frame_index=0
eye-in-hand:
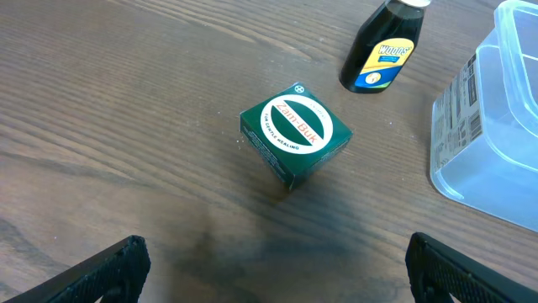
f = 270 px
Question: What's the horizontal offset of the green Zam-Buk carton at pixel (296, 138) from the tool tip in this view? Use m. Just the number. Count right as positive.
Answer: 0.019

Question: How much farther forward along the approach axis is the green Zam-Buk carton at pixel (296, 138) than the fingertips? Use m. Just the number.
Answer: 0.116

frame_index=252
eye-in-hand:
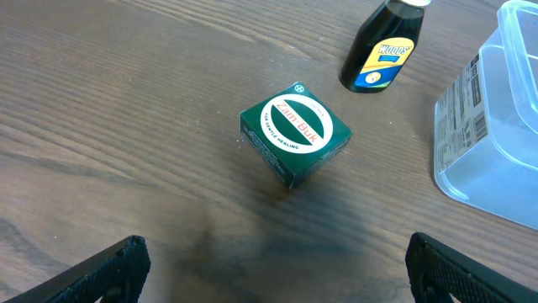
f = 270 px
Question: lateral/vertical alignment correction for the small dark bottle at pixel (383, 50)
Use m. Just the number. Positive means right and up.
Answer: [0.094, 0.048]

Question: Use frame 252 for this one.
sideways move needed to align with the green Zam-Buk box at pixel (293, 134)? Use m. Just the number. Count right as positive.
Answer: 0.018

